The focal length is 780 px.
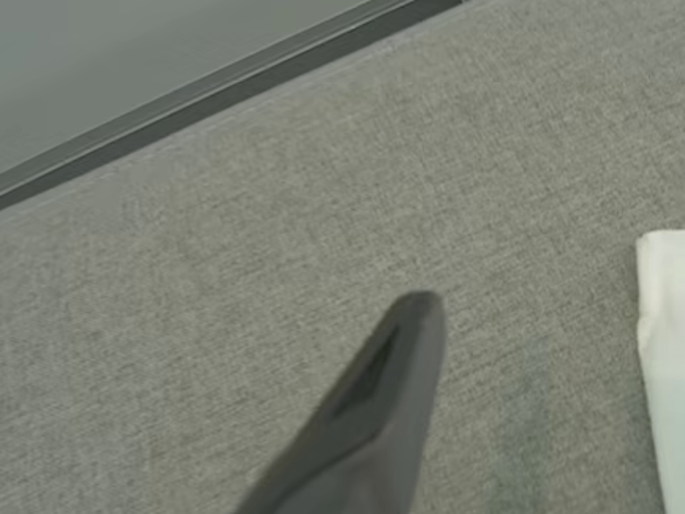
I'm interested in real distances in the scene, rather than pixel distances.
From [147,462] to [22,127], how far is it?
1.530ft

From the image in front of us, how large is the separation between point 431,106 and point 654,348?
95mm

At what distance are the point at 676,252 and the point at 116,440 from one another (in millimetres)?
143

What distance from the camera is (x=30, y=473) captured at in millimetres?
209

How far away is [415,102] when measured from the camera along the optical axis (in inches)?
8.86

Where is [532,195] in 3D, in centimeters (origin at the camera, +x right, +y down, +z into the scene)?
(4.8, -1.6, 19.4)

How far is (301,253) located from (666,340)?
9.6 centimetres

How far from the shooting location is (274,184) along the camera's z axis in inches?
8.95

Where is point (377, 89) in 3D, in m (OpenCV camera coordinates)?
(0.011, -0.050, 0.234)

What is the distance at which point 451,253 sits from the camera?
0.20 meters

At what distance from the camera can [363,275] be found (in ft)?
0.66

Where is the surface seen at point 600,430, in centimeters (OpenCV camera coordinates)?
(5.7, 4.0, 16.6)

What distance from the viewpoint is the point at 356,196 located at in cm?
21.4

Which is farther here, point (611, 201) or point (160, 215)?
point (160, 215)

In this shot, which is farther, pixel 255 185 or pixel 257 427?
pixel 255 185

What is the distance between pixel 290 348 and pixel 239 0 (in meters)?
0.41

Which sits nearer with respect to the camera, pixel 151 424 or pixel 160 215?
pixel 151 424

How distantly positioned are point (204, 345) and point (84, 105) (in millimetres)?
443

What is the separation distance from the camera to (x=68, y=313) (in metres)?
0.23

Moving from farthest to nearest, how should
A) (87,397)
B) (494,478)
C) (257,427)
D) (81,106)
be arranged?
(81,106) > (87,397) > (257,427) > (494,478)

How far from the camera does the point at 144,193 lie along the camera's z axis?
24.2 centimetres

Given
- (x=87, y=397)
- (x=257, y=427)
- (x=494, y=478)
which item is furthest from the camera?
(x=87, y=397)

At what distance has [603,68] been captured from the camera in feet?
0.68
